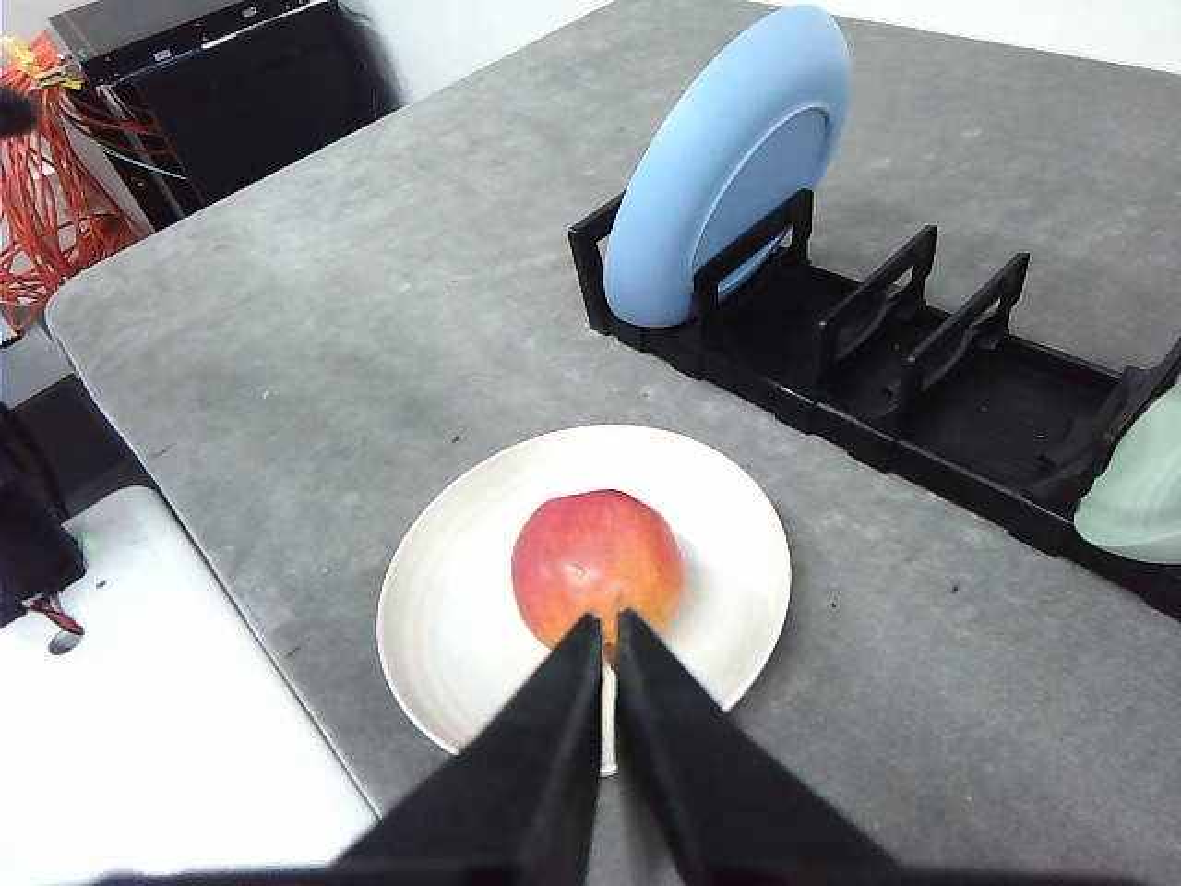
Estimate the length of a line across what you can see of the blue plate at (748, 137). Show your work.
True size ≈ 17.9 cm
Opposite edges: (605, 288), (843, 40)
Size in the image = √((843 - 605)² + (288 - 40)²) = 344 px
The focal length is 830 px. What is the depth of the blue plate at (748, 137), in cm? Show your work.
Depth = focal length · true size / size in the image = 830 · 17.9 / 344 = 43.2 cm
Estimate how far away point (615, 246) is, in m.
0.439
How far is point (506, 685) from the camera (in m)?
0.390
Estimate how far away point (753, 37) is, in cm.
40.1
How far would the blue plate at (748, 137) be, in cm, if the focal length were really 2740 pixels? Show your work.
Depth = focal length · true size / size in the image = 2740 · 17.9 / 344 = 142.6 cm
